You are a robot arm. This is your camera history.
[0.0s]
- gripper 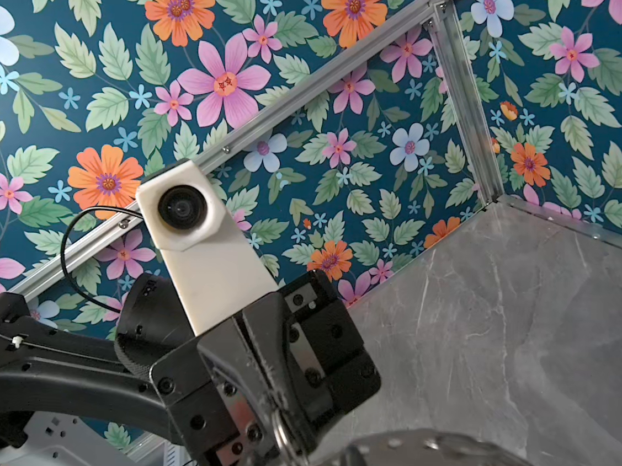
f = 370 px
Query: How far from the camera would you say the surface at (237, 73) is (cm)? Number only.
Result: 63.2
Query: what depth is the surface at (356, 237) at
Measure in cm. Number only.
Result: 80.5
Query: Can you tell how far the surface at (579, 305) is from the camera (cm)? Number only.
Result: 53.3
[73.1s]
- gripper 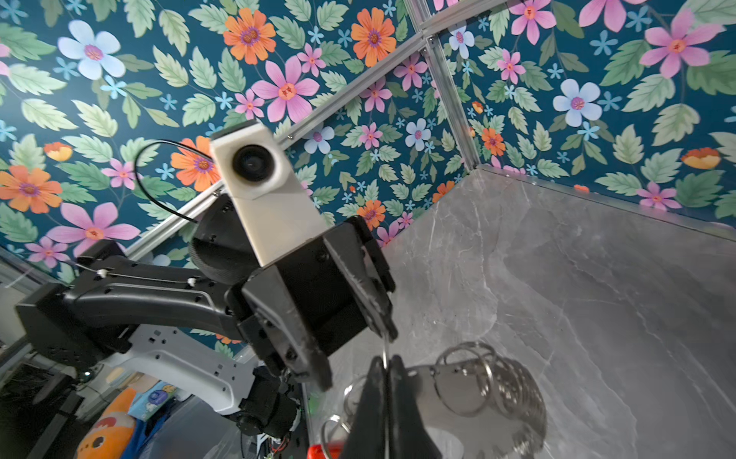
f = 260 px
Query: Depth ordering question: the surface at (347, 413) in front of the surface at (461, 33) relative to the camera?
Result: yes
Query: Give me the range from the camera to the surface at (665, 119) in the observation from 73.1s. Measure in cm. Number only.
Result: 39.0
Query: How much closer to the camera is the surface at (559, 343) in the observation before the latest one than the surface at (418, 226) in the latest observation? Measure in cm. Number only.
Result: 26.5
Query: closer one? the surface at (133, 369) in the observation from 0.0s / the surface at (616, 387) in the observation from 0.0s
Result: surface at (133, 369) in the observation from 0.0s
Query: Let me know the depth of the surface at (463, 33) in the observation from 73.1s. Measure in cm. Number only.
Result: 60.4
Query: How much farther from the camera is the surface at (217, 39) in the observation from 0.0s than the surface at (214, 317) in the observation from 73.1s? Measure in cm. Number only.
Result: 34.9
